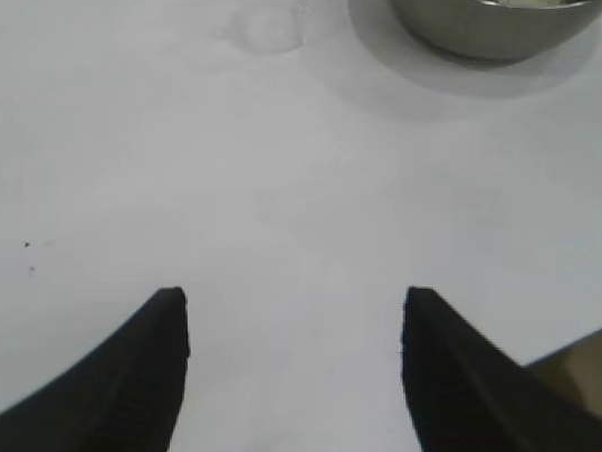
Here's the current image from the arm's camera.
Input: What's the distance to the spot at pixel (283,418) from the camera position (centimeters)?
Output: about 33.0 centimeters
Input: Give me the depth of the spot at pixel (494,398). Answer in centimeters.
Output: about 8.2 centimeters
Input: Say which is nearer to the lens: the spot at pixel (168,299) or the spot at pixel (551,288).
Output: the spot at pixel (168,299)
